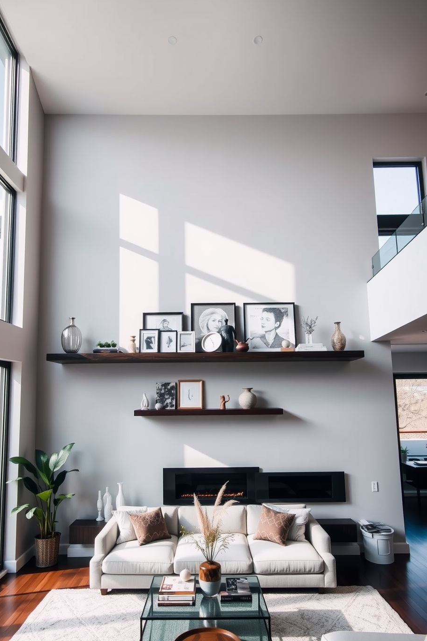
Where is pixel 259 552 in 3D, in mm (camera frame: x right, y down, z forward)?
(413, 2091, 4163)

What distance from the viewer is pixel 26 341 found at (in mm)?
5016

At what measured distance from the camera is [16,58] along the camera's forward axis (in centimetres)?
509

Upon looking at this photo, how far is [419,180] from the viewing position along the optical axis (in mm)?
5928

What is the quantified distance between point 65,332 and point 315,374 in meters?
2.88

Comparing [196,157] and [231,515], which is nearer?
[231,515]

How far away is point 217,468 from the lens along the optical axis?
521 cm

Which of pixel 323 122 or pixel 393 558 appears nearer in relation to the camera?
pixel 393 558

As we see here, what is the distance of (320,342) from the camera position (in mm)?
5459

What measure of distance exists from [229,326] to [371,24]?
3.35 m

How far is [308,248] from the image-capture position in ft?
18.4

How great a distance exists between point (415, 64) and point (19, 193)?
4.54 metres

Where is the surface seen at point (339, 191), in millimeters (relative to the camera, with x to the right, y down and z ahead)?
(1554, -1582, 5738)

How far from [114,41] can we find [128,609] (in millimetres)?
5332

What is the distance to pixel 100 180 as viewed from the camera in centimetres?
568

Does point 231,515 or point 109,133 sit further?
point 109,133

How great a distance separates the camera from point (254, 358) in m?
5.05

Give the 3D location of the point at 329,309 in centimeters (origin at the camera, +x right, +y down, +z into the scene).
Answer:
(137, -12, 552)

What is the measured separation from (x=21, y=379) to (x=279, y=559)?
309 centimetres

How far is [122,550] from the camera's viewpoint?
164 inches

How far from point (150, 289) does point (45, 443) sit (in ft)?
7.00
